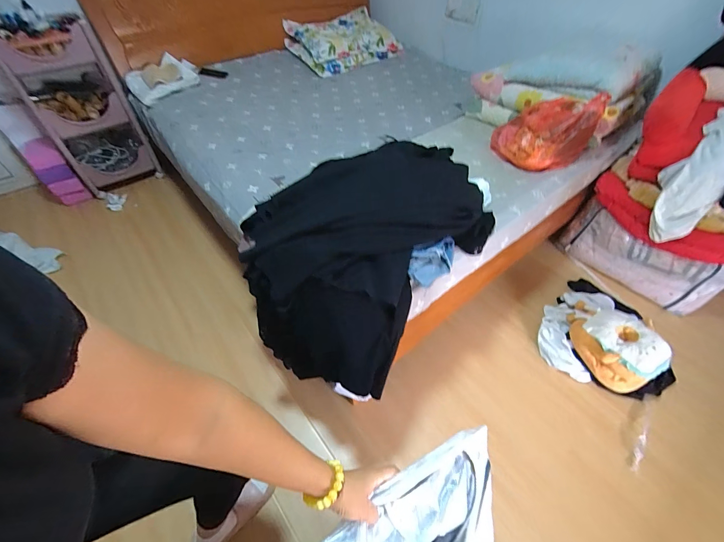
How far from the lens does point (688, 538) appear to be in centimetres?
93.2

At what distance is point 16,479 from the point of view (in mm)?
176

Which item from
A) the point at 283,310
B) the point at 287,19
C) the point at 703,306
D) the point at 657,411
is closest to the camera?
the point at 283,310

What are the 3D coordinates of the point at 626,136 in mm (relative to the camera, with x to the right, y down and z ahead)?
(1099, -558, 1336)

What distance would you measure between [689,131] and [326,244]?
1.295 meters

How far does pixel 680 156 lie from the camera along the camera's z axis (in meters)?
1.105

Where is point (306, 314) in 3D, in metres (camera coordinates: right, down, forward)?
(-0.151, 0.116, 0.862)

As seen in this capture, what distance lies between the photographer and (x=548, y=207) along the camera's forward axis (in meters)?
1.140

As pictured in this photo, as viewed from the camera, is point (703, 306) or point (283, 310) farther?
point (703, 306)

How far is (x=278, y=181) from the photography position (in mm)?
1315

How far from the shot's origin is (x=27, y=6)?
1651 mm

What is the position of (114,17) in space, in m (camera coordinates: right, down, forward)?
(-1.497, -1.531, 1.928)

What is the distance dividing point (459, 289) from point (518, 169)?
0.542 m

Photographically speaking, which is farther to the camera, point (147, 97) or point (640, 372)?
point (147, 97)

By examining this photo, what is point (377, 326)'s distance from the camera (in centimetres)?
80.0

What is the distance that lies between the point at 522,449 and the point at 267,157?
4.969ft

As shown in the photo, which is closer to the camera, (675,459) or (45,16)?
(675,459)

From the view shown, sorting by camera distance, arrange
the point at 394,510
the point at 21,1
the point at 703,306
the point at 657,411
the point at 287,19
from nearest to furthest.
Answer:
the point at 394,510 < the point at 657,411 < the point at 703,306 < the point at 21,1 < the point at 287,19

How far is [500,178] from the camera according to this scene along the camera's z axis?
48.48 inches

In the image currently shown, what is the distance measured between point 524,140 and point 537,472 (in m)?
1.139

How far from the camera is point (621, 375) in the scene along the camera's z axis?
1.097 m

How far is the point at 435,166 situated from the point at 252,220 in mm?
638

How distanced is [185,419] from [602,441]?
130.5cm
